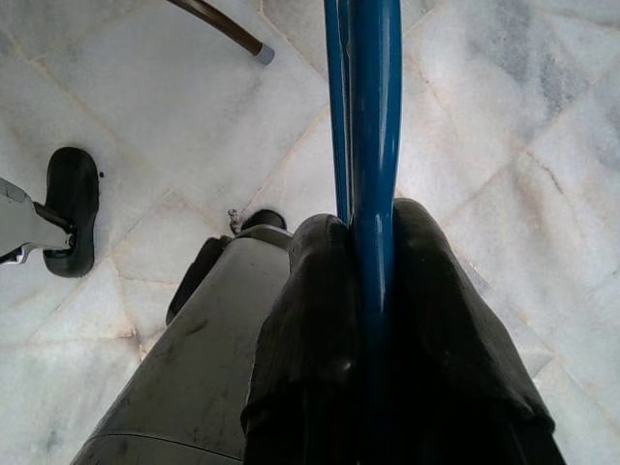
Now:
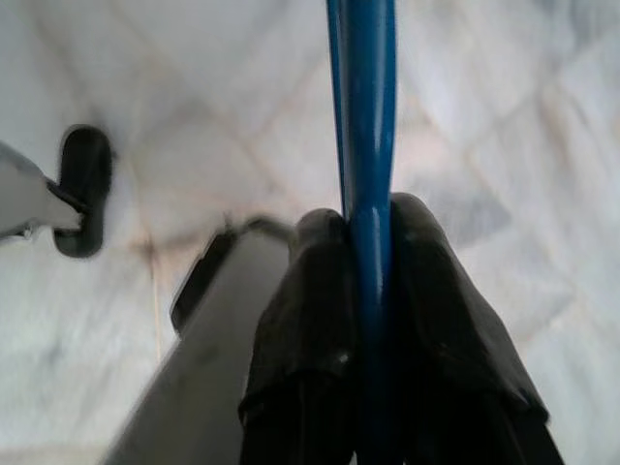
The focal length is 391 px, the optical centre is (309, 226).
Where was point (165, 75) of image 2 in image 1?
[140, 172]
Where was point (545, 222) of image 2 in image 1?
[522, 288]
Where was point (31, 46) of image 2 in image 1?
[8, 155]
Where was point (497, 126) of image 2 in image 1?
[472, 199]
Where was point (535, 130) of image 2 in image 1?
[509, 200]
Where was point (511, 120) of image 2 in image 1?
[485, 192]
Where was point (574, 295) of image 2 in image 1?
[552, 356]
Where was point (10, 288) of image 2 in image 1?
[3, 384]
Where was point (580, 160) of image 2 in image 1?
[555, 226]
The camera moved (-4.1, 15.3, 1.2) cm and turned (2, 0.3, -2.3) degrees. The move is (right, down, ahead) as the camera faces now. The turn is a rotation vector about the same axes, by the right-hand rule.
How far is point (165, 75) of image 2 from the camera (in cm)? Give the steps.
Same point in image 1: (140, 172)
Lens distortion: small
With the camera's turn undone = (140, 172) rotated by (-2, -0.3, 2.3) degrees = (140, 179)
Disparity in y = 179 - 75 = 104 px
Pixels from centre = 179 - 226 = -47 px
Depth = (focal length * move down - pixels from centre * move ahead) / disparity = (391 * 15.3 - (-47) * 1.2) / 104 = (5982.3 - (-56.4)) / 104 = 6038.7 / 104 = 58.1 cm
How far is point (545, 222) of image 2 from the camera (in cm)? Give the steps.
Same point in image 1: (522, 288)
Lens distortion: small
With the camera's turn undone = (522, 288) rotated by (-2, -0.3, 2.3) degrees = (518, 310)
Disparity in y = 310 - 222 = 88 px
Pixels from centre = 310 - 226 = 84 px
Depth = (focal length * move down - pixels from centre * move ahead) / disparity = (391 * 15.3 - 84 * 1.2) / 88 = (5982.3 - 100.8) / 88 = 5881.5 / 88 = 66.8 cm
